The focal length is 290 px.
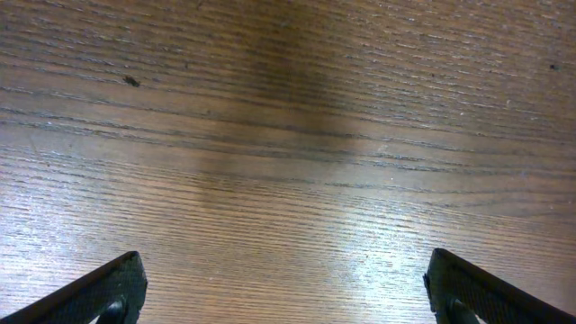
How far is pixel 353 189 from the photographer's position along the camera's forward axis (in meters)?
0.123

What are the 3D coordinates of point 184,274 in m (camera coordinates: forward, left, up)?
(0.130, 0.047, -0.050)

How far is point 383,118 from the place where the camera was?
113 mm

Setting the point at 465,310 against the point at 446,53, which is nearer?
the point at 465,310

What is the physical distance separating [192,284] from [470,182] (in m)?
0.133

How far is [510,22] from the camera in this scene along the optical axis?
0.344 ft

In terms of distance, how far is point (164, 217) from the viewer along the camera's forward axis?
4.68 inches

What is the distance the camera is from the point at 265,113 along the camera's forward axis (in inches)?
4.25

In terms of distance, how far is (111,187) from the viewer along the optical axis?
0.112 metres

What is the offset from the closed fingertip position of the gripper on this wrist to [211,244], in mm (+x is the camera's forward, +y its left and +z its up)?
(31, 32, -2)

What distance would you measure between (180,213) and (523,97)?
14.6 centimetres

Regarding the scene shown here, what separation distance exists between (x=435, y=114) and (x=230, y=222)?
94mm

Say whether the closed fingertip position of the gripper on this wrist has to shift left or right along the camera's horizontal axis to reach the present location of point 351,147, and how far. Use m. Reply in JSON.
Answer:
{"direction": "right", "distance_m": 0.026}

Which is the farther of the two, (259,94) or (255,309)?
(255,309)

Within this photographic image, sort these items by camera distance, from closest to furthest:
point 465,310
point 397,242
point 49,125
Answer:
point 465,310
point 49,125
point 397,242

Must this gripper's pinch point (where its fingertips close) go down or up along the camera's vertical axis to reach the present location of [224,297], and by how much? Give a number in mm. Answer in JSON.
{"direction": "down", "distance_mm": 30}

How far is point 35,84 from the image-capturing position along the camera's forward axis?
96 mm

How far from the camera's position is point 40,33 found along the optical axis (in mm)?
91

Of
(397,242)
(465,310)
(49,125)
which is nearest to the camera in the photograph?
(465,310)

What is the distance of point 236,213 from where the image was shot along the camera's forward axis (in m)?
0.122

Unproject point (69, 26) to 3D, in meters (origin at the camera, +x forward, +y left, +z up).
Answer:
(0.091, 0.069, 0.043)

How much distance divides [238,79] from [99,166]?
6.1cm

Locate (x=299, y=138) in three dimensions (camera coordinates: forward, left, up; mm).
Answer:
(113, -4, 9)

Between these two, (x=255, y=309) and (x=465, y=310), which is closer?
(x=465, y=310)

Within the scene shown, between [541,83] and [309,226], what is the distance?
0.110m

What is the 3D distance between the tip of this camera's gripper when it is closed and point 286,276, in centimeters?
4.6
